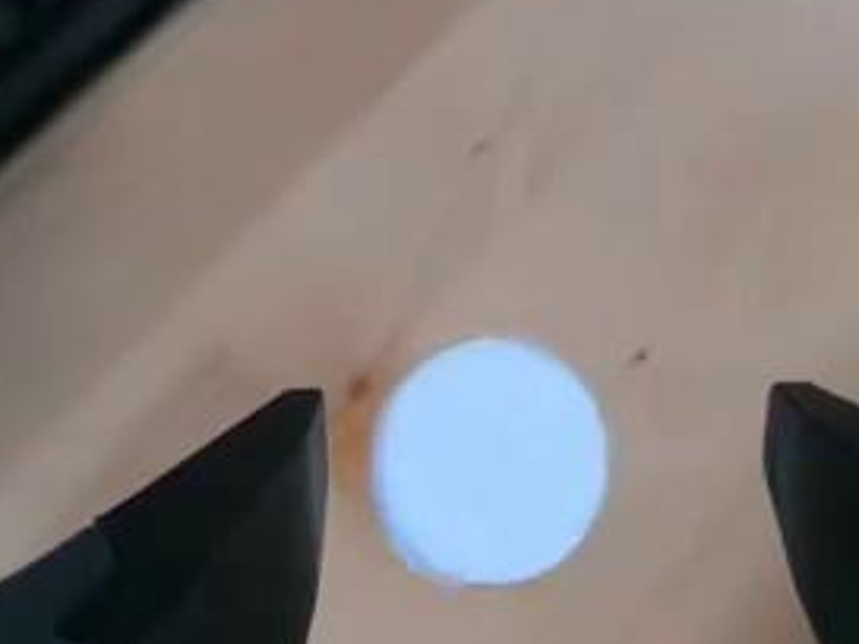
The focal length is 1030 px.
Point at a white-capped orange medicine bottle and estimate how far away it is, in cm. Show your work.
Pixel: (497, 462)
Opposite edges: (470, 339), (470, 585)
Size in pixels = 585 − 339 = 246 px
Physical size ≈ 4.5 cm
Depth = focal length × physical size ÷ size in pixels = 1030 × 4.5 ÷ 246 = 18.8 cm
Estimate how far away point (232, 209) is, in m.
0.255
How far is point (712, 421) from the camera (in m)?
0.278
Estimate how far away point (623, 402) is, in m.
0.273
